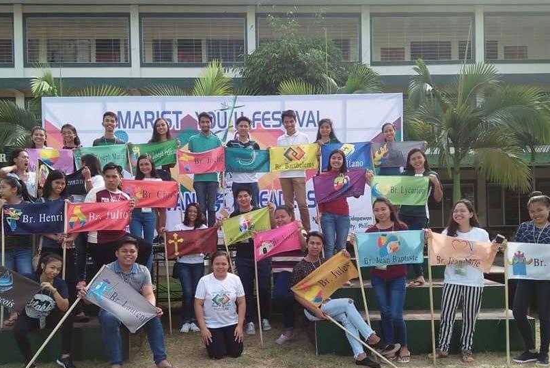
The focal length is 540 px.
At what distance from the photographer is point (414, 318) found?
6245 millimetres

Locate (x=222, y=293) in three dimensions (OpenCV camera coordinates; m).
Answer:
(-0.59, 1.24, 6.03)

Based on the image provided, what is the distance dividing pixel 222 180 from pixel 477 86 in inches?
247

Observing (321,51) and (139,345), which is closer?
(139,345)

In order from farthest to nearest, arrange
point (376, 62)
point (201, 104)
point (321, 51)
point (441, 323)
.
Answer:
point (376, 62) → point (321, 51) → point (201, 104) → point (441, 323)

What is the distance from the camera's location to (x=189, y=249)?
6.96m

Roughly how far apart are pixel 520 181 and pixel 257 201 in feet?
18.6

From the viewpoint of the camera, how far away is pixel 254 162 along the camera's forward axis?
827 cm

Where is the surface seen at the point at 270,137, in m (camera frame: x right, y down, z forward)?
(-0.09, -0.87, 10.06)

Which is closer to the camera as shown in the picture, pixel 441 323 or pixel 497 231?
pixel 441 323

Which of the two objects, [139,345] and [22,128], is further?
[22,128]

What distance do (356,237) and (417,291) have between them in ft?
5.24

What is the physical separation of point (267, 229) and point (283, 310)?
1.06m

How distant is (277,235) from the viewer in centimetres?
667

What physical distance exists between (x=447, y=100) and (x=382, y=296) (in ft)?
23.0

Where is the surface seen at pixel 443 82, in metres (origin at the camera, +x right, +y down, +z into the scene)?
(5.77, -3.48, 18.39)

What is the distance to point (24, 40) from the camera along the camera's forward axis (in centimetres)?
1815

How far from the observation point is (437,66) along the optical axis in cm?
1907

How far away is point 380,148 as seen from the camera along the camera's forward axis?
335 inches

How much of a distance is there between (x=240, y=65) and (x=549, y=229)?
11.7m

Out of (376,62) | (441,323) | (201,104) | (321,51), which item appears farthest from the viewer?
(376,62)

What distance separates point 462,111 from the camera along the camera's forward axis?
36.3 ft

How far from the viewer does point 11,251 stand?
6214 millimetres
